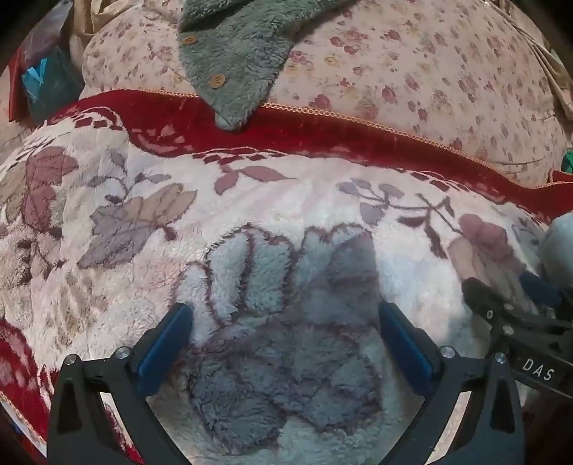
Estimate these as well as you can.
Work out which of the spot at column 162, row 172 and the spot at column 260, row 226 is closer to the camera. spot at column 260, row 226
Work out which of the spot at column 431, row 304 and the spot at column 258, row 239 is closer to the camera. spot at column 431, row 304
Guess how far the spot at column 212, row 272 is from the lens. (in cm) 12.7
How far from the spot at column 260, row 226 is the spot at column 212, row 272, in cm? 4.7
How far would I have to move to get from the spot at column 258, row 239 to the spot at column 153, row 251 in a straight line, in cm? 7.9
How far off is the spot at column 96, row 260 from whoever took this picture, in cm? 13.5
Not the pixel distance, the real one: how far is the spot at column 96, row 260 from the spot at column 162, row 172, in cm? 14.7
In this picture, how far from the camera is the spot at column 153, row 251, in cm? 14.1
